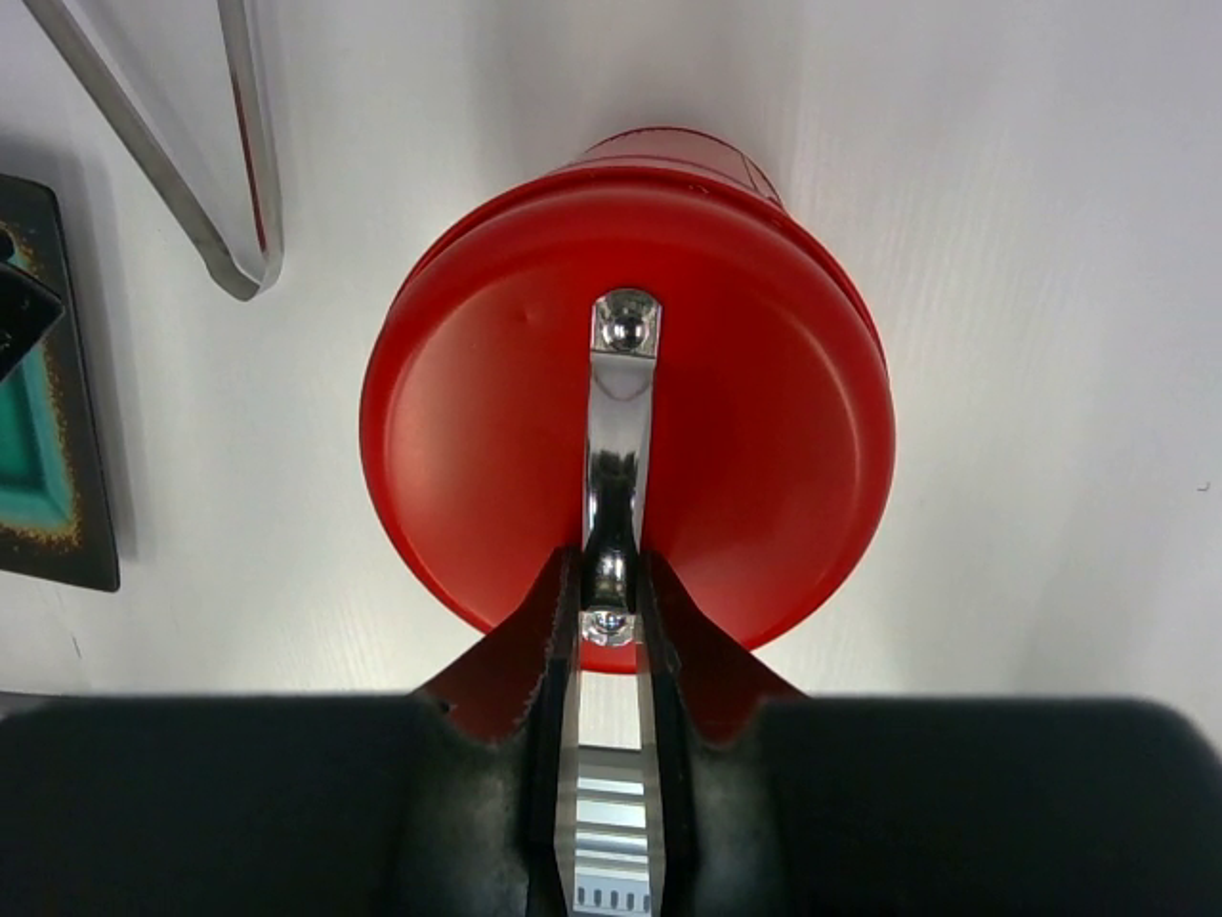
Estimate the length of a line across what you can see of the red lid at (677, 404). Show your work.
Actual size ≈ 9.8 cm
Endpoints: (365, 384), (891, 418)
Size in pixels = √((891 - 365)² + (418 - 384)²) = 527 px
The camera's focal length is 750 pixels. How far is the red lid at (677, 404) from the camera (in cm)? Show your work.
Distance from the camera = focal length × actual size / size in pixels = 750 × 9.8 / 527 = 13.9 cm
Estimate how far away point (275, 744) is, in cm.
3.2
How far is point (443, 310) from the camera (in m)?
0.132
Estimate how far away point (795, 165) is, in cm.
28.0
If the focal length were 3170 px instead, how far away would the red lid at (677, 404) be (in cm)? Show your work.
Distance from the camera = focal length × actual size / size in pixels = 3170 × 9.8 / 527 = 58.9 cm
